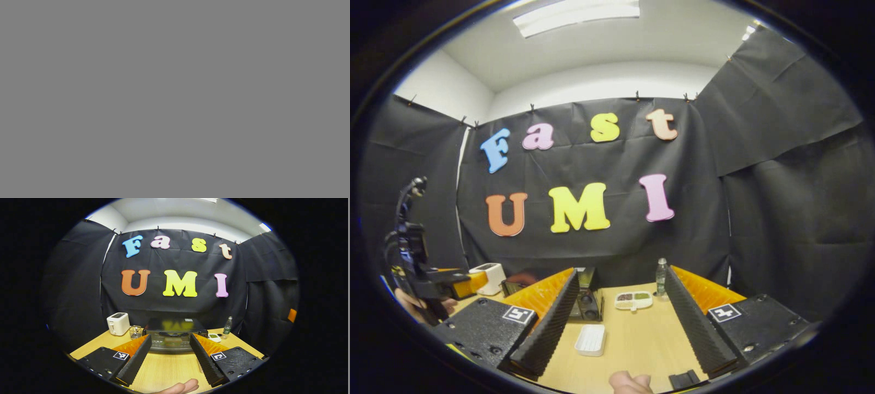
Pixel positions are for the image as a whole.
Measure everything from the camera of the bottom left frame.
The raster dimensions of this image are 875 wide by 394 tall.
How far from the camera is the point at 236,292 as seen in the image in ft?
2.56

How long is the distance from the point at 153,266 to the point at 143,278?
17.8 cm

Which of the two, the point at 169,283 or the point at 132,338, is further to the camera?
the point at 169,283

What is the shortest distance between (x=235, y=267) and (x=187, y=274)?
0.62 metres

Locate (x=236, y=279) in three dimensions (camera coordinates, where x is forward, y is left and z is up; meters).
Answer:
(0.788, -0.726, 0.236)

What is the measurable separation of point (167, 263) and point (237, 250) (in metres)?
1.01

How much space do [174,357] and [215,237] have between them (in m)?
1.50

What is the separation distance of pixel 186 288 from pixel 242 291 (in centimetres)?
65.8

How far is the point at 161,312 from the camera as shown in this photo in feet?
2.54

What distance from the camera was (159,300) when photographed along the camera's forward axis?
786mm

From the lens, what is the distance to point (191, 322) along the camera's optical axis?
50.3cm

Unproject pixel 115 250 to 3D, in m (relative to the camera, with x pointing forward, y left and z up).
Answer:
(0.709, 0.686, 0.634)

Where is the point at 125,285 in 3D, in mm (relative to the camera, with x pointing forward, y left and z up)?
(756, 467, 134)

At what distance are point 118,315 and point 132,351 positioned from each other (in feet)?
1.99

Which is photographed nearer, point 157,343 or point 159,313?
point 157,343

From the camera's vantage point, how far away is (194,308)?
0.78m

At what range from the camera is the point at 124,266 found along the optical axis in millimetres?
752

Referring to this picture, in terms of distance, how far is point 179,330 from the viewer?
381 mm

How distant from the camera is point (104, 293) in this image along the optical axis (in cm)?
70.7

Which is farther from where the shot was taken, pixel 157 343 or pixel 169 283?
pixel 169 283

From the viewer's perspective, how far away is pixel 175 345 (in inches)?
15.86
